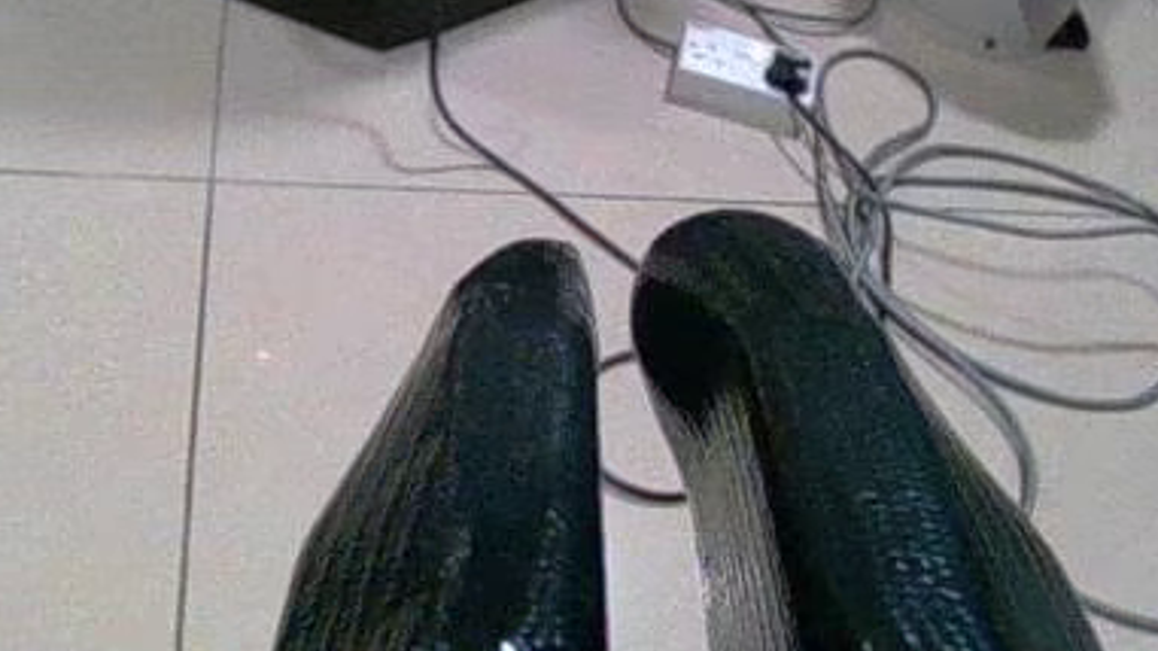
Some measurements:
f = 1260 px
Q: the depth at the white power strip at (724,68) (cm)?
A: 118.6cm.
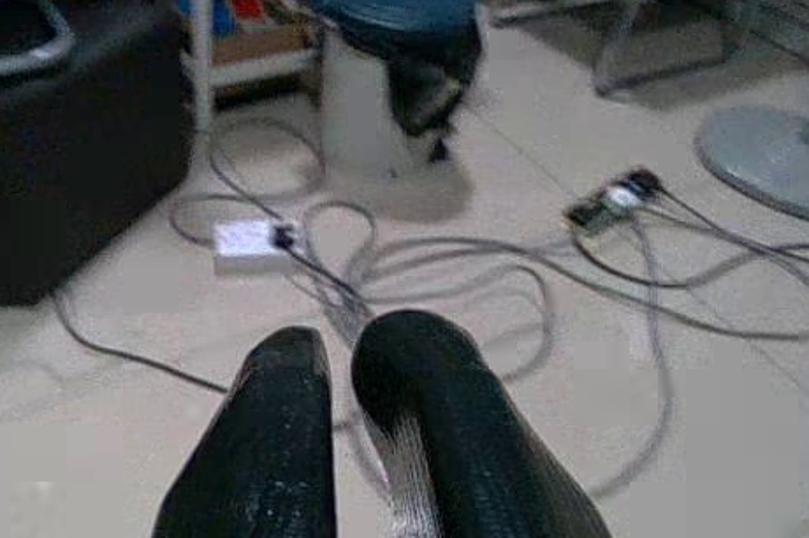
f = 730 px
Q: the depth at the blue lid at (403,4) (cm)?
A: 110.8cm.
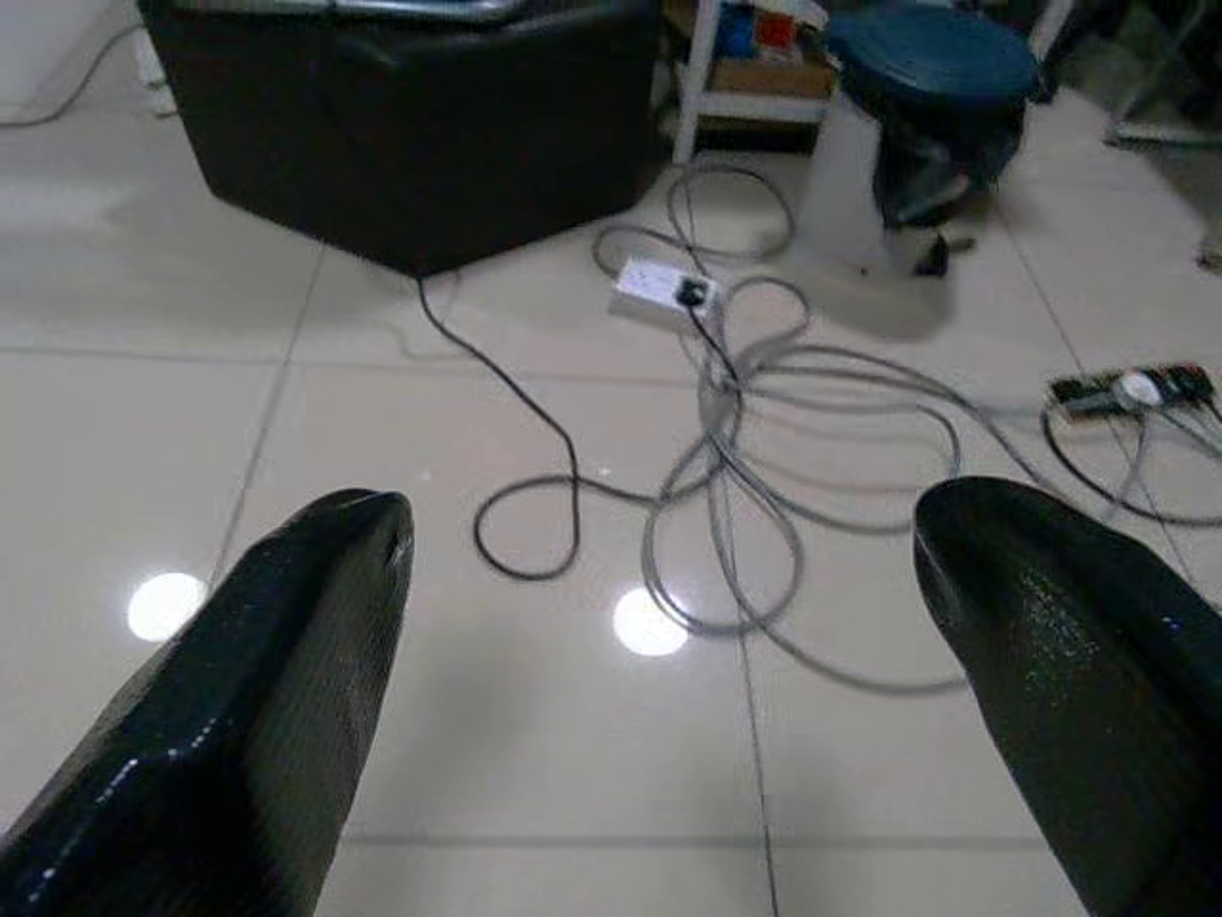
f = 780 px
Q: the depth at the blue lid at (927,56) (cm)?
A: 96.7cm.
